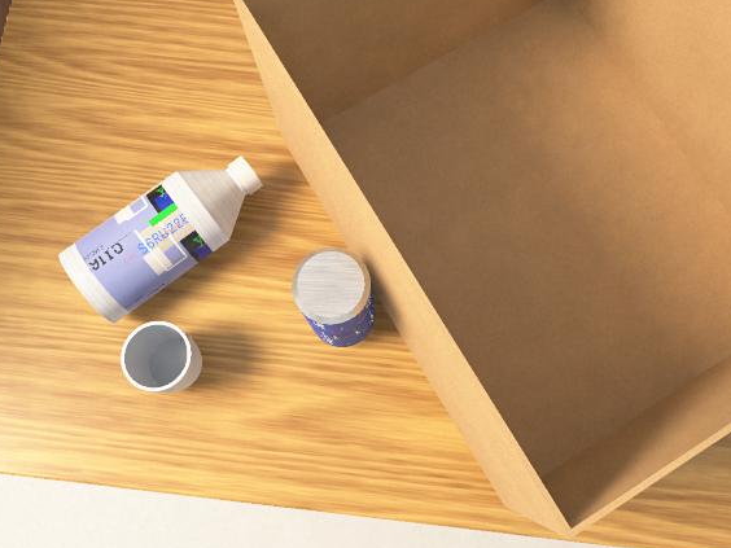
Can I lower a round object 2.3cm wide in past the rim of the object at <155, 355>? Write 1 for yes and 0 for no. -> 1
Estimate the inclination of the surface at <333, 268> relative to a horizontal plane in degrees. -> 0 degrees
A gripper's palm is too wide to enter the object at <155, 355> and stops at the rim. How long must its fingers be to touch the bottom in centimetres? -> 5.2cm
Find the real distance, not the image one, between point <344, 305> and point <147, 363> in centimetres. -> 20.7cm
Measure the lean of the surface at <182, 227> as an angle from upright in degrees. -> 62 degrees
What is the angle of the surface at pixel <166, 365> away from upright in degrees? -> 90 degrees
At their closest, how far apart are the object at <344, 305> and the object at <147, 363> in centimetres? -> 8.8cm
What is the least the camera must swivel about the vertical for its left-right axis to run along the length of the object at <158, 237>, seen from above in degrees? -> 38 degrees
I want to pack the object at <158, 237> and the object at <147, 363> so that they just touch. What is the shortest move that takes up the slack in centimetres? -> 2.3cm
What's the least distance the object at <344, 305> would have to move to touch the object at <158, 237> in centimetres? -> 8.1cm
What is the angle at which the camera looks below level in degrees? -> 78 degrees
